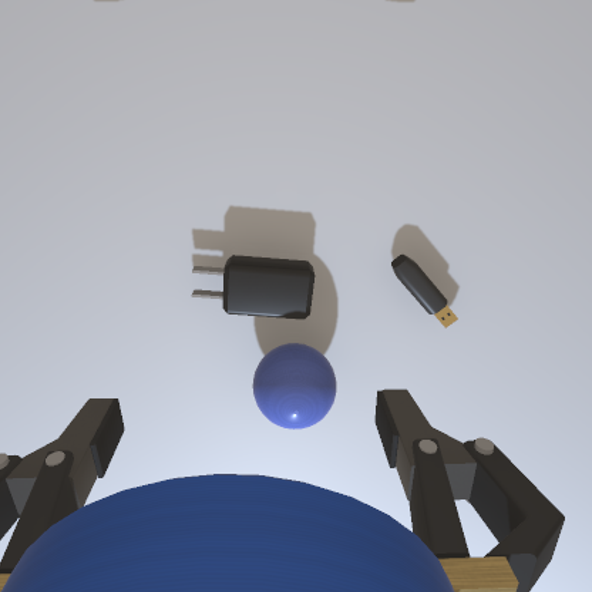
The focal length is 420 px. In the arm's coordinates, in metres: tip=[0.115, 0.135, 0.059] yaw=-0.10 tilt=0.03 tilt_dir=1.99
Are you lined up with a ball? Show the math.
Ball: at (295, 386)
Going straight down, the gripper lands at: (258, 316)
Offset right in the picture ≈ 0.018 m
Offset up in the picture ≈ -0.025 m
Picture right, in the arm's axes = (cos(yaw), sin(yaw)) = (cos(-0.10), sin(-0.10)) = (0.995, -0.100)
Picture up, in the arm's axes = (-sin(yaw), cos(yaw)) = (0.100, 0.995)
Move = offset right * picture right + offset up * picture up = 0.018 * (0.995, -0.100) + (-0.025) * (0.100, 0.995) = (0.015, -0.027) m
Target = tip + move = (0.115, 0.135) + (0.015, -0.027) = (0.130, 0.108) m
Length of the move = sqrt(0.015^2 + (-0.027)^2) = 0.031 m
Lined up (within 0.02 m)? 0.031 >= 0.02, so no
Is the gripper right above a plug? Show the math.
Plug: at (262, 286)
Going straight down, the gripper lands at: (258, 316)
Offset right in the picture ≈ 0.003 m
Offset up in the picture ≈ 0.016 m
Picture right, in the arm's axes = (cos(yaw), sin(yaw)) = (cos(-0.10), sin(-0.10)) = (0.995, -0.100)
Picture up, in the arm's axes = (-sin(yaw), cos(yaw)) = (0.100, 0.995)
Move = offset right * picture right + offset up * picture up = 0.003 * (0.995, -0.100) + 0.016 * (0.100, 0.995) = (0.005, 0.016) m
Target = tip + move = (0.115, 0.135) + (0.005, 0.016) = (0.120, 0.151) m
Length of the move = sqrt(0.005^2 + 0.016^2) = 0.017 m
Lined up (within 0.02 m)? 0.017 < 0.02, so yes
